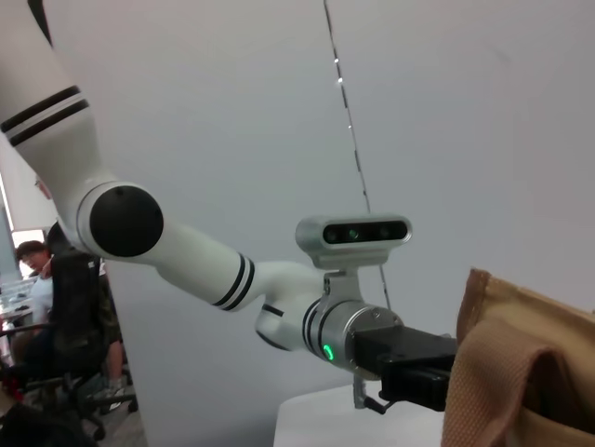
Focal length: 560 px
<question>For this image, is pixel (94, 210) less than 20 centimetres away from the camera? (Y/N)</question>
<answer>N</answer>
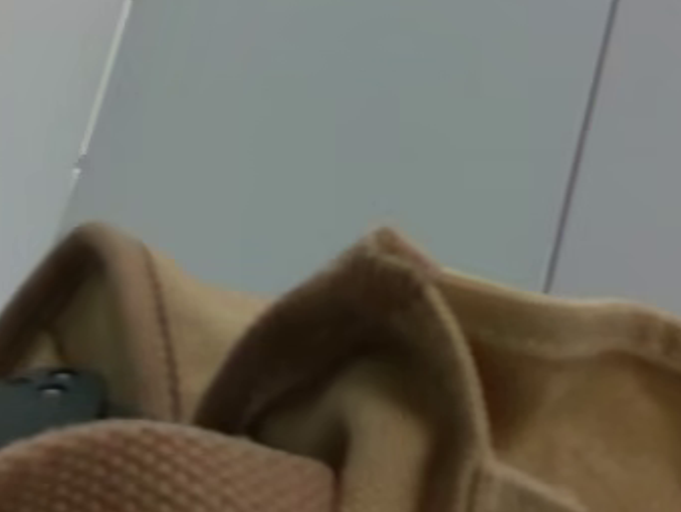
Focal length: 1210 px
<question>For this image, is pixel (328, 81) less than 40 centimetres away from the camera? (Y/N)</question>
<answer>N</answer>
